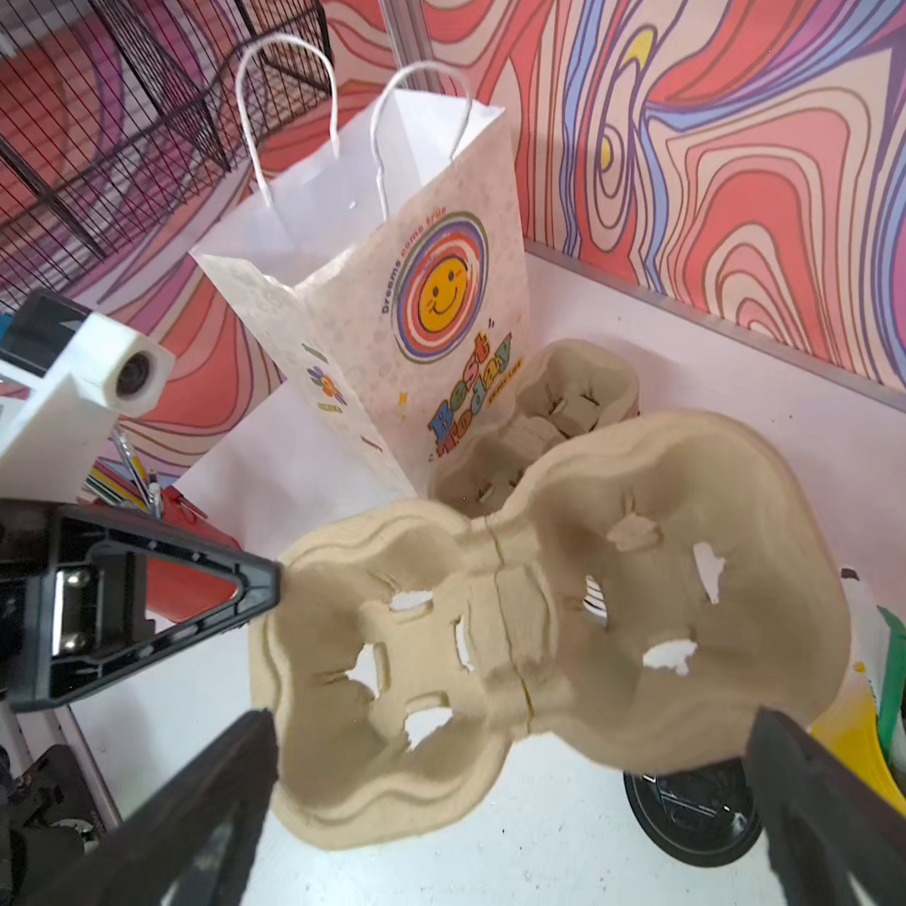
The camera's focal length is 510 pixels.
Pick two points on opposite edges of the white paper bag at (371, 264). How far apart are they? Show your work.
Actual size ~ 27.0 cm
Edge pixels: (216, 226), (527, 303)
Size in the image = sqrt((527 - 216)**2 + (303 - 226)**2) = 320 px
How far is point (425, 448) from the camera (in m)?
0.48
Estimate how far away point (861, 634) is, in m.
0.25
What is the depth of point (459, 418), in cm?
50.4
